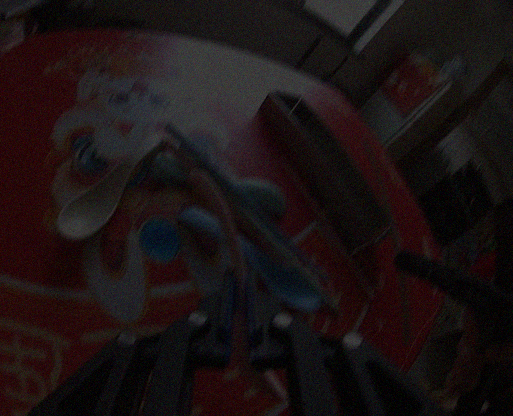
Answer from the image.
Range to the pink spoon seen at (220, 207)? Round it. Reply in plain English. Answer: The distance from the camera to the pink spoon seen at (220, 207) is 12 centimetres.
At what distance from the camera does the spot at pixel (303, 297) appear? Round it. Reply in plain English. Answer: The distance between the lens and the spot at pixel (303, 297) is 19 centimetres.
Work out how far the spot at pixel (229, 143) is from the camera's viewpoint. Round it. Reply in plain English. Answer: The depth of the spot at pixel (229, 143) is 27 centimetres.
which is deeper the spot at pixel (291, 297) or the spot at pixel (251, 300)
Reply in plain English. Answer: From the camera's viewpoint, the farther of the spot at pixel (291, 297) and the spot at pixel (251, 300) is the spot at pixel (291, 297).
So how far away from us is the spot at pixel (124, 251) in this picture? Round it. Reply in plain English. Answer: The spot at pixel (124, 251) sits 15 centimetres from the camera.
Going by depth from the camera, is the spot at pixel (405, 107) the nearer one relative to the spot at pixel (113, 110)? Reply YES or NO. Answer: NO.
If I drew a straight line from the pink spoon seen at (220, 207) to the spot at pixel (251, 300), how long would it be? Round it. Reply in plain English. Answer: Between the pink spoon seen at (220, 207) and the spot at pixel (251, 300), the distance is 5 centimetres.
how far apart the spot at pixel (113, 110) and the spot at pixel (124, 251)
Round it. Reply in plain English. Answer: From the spot at pixel (113, 110) to the spot at pixel (124, 251) it is 18 centimetres.
